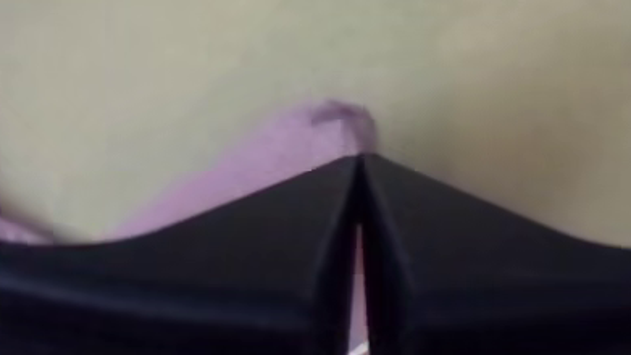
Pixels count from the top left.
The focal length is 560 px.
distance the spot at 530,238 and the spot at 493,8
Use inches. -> 6.9 inches.
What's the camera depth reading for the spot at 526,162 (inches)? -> 7.8 inches.
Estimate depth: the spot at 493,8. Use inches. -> 8.3 inches.
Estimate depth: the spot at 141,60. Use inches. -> 10.1 inches.
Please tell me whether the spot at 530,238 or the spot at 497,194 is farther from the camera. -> The spot at 497,194.
